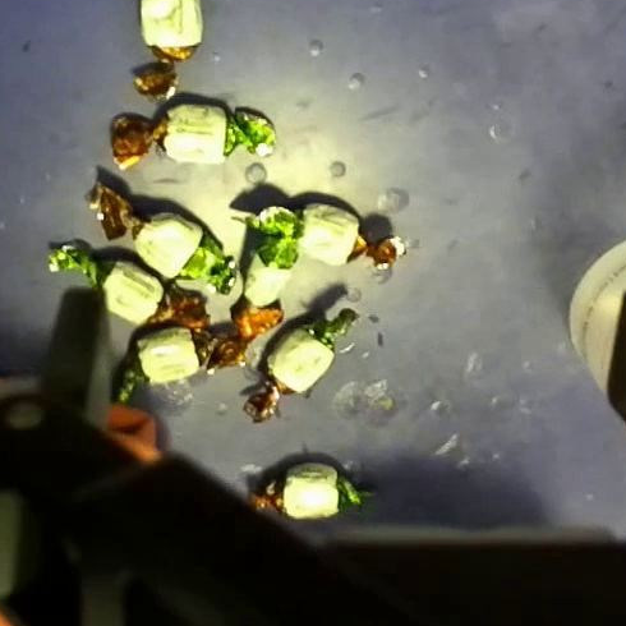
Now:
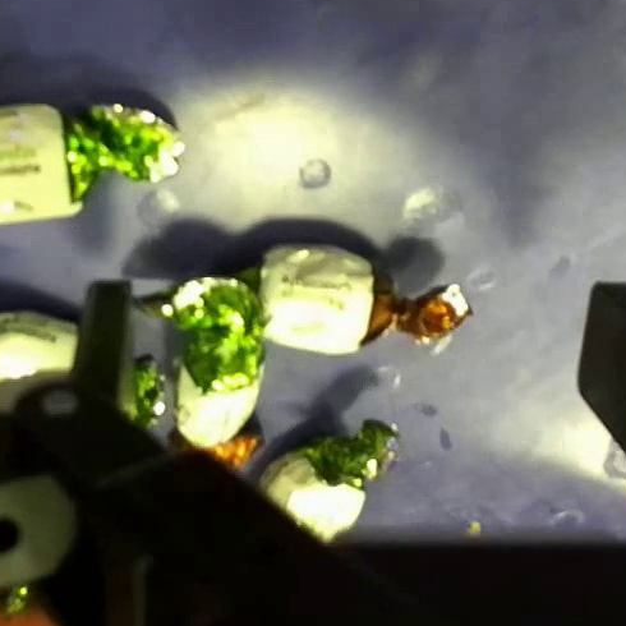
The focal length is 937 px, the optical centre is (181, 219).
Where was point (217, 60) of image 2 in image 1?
[301, 102]
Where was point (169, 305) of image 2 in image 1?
[252, 224]
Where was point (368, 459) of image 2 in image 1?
[338, 333]
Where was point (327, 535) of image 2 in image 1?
[308, 379]
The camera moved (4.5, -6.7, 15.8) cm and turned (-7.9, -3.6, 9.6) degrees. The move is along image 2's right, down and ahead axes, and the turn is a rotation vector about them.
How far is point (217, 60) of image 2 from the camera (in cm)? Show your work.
Same point in image 1: (301, 102)
Lens distortion: small
Without the rotation = (301, 102) rotated by (7.9, 3.6, -9.6) degrees = (332, -58)
Parallax in y = -58 - 60 = -118 px
Pixels from centre = -58 - 219 = -277 px
Depth = (focal length × move down - pixels from centre × move ahead) / parallax = (937 × (-6.7) - (-277) × 15.8) / (-118) = (-6277.9 - (-4376.6)) / (-118) = -1901.3 / (-118) = 16.1 cm
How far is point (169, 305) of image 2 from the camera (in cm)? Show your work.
Same point in image 1: (252, 224)
Lens distortion: small
Without the rotation = (252, 224) rotated by (7.9, 3.6, -9.6) degrees = (301, 77)
Parallax in y = 77 - 305 = -228 px
Pixels from centre = 77 - 219 = -142 px
Depth = (focal length × move down - pixels from centre × move ahead) / parallax = (937 × (-6.7) - (-142) × 15.8) / (-228) = (-6277.9 - (-2243.6)) / (-228) = -4034.3 / (-228) = 17.7 cm
